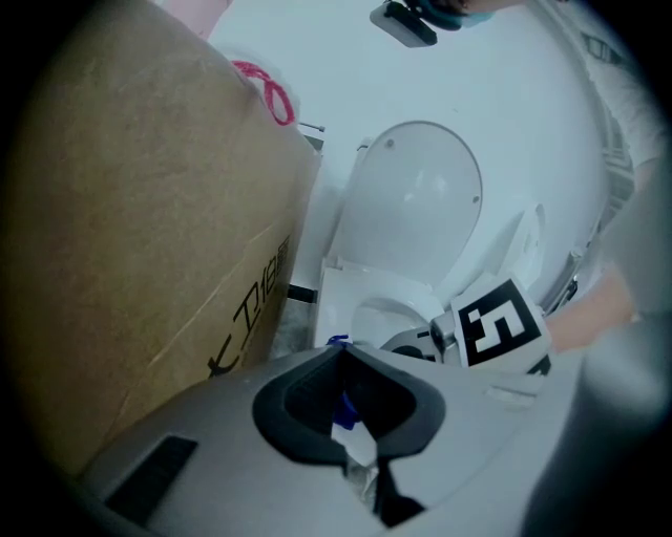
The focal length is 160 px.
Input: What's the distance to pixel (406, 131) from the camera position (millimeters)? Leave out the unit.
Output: 263
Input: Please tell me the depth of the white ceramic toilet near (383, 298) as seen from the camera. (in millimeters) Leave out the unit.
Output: 381
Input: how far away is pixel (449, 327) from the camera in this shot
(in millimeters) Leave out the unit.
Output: 118
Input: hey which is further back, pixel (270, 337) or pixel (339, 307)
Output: pixel (270, 337)
